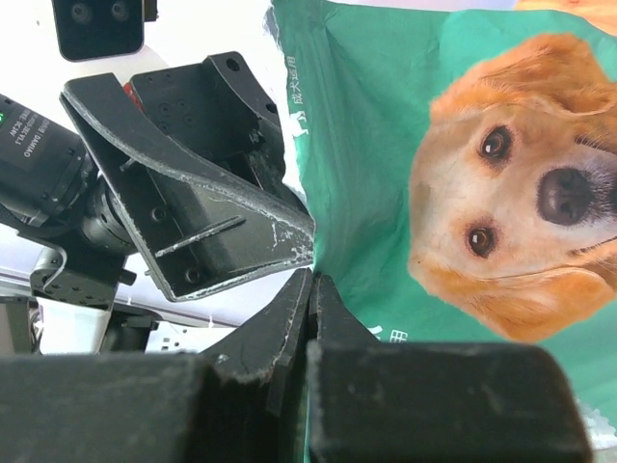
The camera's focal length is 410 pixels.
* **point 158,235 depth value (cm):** 17.8
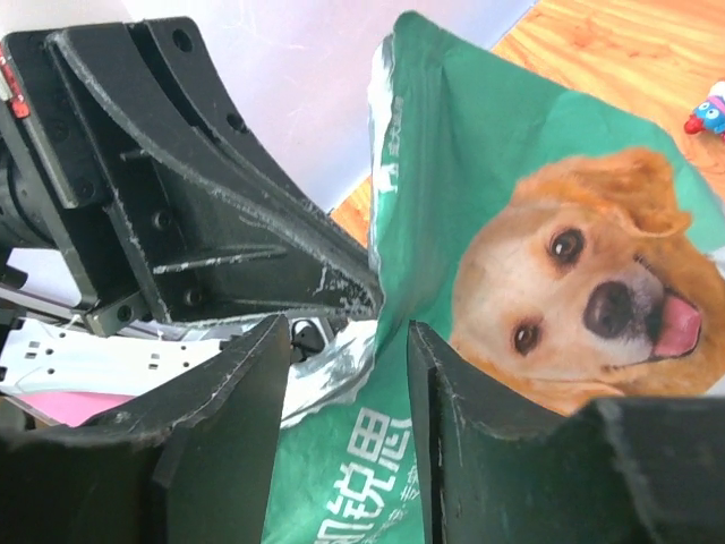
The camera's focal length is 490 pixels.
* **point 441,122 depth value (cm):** 15.6
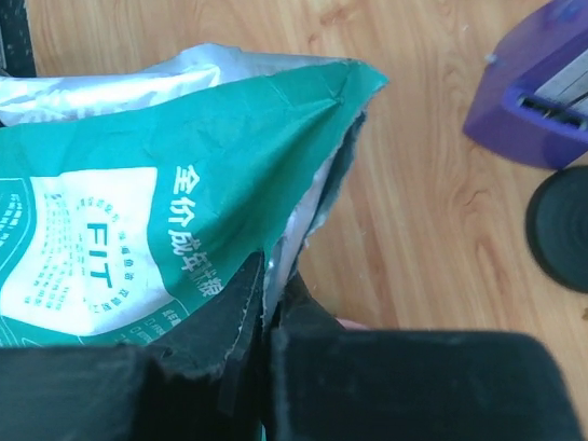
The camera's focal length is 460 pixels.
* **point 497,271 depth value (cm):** 39.9
